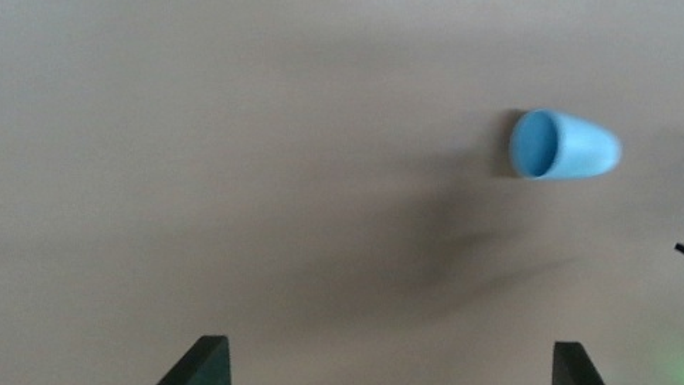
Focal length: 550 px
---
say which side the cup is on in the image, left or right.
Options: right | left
right
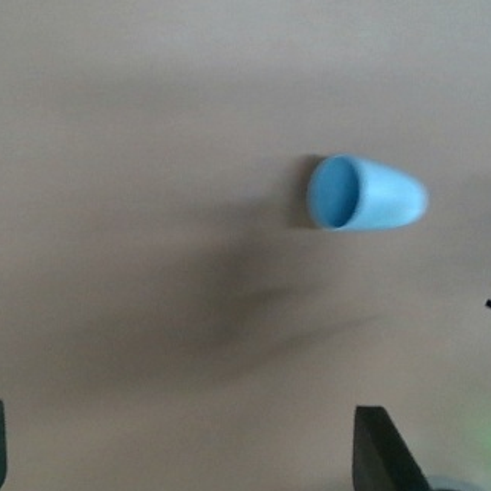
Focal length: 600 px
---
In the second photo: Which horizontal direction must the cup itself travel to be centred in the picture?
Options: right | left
left
